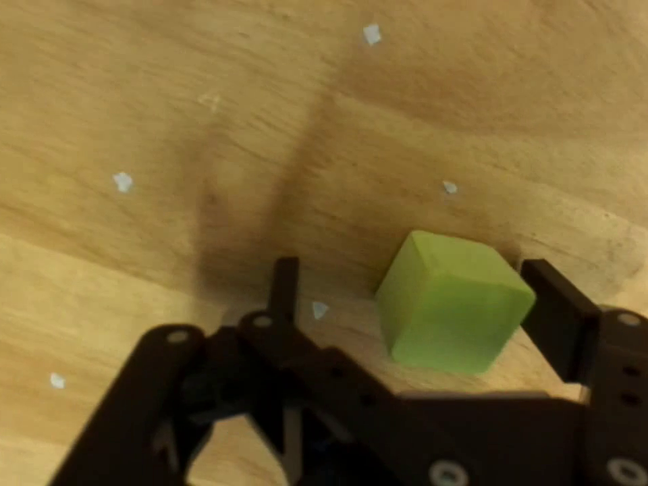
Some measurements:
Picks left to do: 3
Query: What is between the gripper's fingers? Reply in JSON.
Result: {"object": "yellow-green block"}
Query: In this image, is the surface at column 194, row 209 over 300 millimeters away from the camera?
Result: no
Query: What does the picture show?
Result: A black gripper with its fingers on either side of a yellow-green block on a wooden surface.
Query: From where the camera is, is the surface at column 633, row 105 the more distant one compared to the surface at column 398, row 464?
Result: yes
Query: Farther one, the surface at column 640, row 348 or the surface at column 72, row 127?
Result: surface at column 72, row 127
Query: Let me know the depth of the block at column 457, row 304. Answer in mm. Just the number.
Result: 134
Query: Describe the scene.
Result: A black robotic gripper reaches in from the bottom of the view over a light wooden surface. A yellow-green block sits between its fingers, close to the right one. A few small whitish flecks are scattered on the wood.
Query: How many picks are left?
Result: 3 picks
